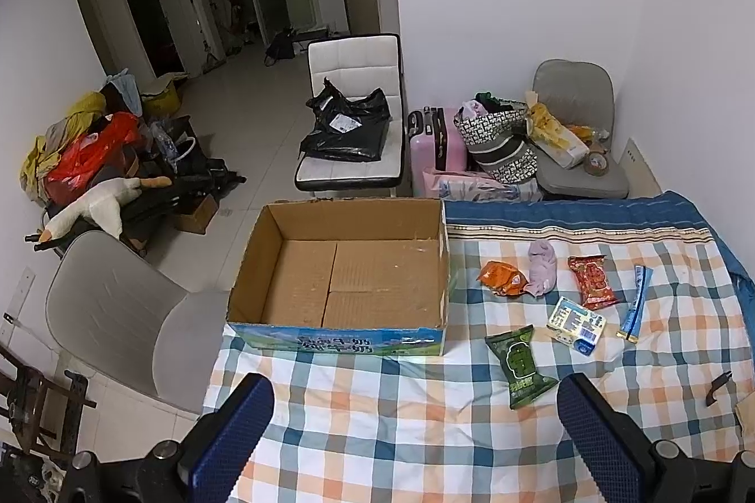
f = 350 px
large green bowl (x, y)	Not in this picture.
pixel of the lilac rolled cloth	[542, 266]
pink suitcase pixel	[439, 138]
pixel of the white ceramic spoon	Can't see any white ceramic spoon.
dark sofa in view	NO.
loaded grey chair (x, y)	[580, 92]
